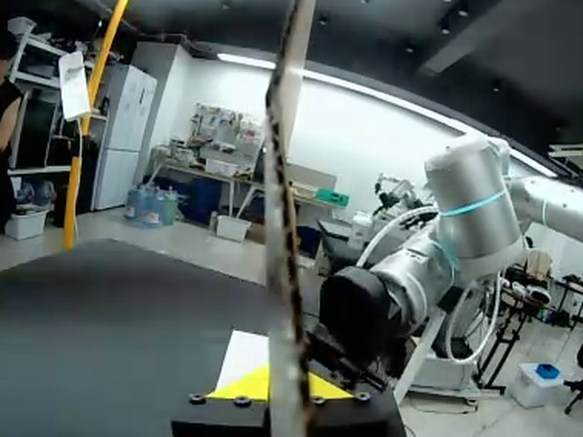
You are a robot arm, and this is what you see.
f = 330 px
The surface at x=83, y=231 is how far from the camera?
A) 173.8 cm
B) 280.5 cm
B

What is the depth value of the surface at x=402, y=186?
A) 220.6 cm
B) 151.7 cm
A

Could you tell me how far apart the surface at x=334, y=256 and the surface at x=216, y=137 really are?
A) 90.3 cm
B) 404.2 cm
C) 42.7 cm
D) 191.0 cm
B

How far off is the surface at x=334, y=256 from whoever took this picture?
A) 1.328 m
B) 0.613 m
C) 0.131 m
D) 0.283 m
A

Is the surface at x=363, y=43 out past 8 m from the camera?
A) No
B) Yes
A

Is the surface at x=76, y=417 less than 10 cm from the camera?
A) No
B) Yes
A

